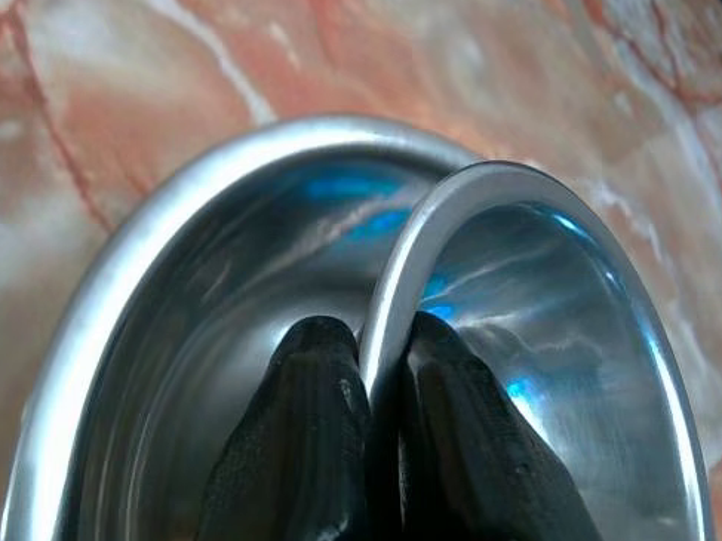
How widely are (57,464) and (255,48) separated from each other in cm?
15.1

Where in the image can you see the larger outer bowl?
[111,369]

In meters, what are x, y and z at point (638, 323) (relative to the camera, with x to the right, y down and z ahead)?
(0.074, 0.014, 0.164)

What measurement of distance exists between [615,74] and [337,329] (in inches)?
14.79

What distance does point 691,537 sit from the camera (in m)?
0.15

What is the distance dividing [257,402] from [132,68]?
0.406ft

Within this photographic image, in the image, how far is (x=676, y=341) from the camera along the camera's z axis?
30.4 cm

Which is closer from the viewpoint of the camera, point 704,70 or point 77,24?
point 77,24

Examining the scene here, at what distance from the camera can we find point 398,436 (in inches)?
3.14

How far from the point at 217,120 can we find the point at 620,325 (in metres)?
0.12

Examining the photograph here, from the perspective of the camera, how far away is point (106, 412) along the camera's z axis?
99 mm

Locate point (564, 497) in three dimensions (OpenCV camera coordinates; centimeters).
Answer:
(2.1, 2.3, 6.2)

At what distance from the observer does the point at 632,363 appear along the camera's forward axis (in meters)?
0.17

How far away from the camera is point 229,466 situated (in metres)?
0.07

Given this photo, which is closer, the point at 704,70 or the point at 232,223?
the point at 232,223

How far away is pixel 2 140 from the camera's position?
0.429 feet

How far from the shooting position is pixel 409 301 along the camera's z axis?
89mm

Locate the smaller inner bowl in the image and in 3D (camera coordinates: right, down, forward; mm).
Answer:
[555,341], at (53, 19, 166)

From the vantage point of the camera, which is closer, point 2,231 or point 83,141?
point 2,231
